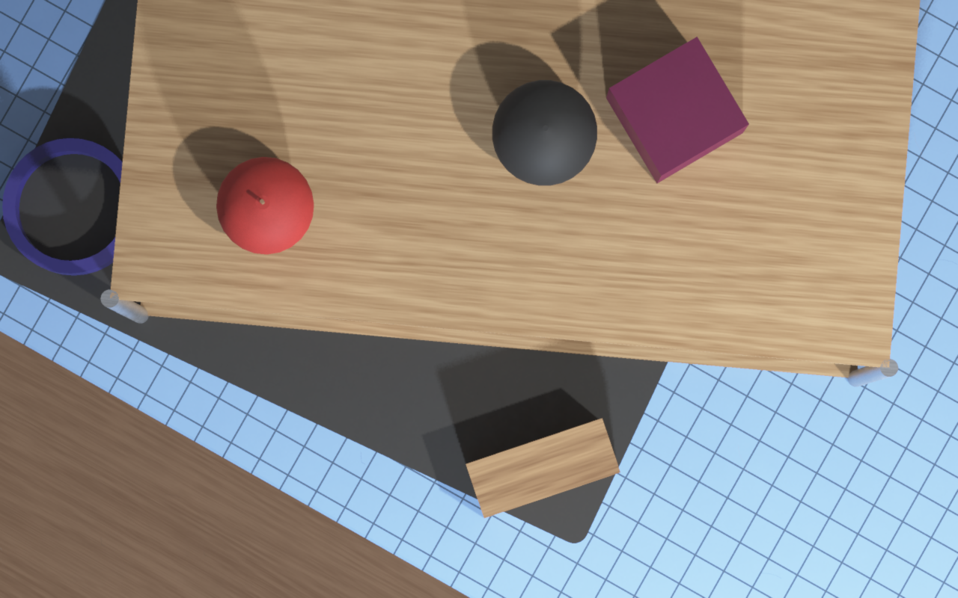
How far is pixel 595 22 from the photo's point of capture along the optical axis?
2.568 m

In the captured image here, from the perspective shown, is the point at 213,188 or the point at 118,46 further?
the point at 118,46

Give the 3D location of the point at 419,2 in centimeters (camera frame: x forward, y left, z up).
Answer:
(256.8, 3.8, 19.0)

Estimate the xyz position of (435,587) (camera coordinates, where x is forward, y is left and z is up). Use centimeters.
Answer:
(349.7, 3.7, -25.2)

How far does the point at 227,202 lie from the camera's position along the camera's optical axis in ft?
8.245

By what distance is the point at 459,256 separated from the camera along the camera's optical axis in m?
2.560

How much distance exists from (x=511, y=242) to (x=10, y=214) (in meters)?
0.401

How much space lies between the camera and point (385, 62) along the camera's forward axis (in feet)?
8.420

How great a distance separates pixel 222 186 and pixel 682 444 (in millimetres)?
435

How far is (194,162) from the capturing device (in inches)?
100.92

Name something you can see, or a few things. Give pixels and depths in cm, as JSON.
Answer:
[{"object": "ball", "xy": [544, 132], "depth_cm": 249.7}]

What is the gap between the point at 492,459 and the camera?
8.941ft

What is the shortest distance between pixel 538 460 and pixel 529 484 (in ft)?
0.057

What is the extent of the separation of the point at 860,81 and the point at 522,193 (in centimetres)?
22.7

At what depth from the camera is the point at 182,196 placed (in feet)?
8.406

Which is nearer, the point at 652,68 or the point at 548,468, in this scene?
the point at 652,68

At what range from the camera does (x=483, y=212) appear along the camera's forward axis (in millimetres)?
2562
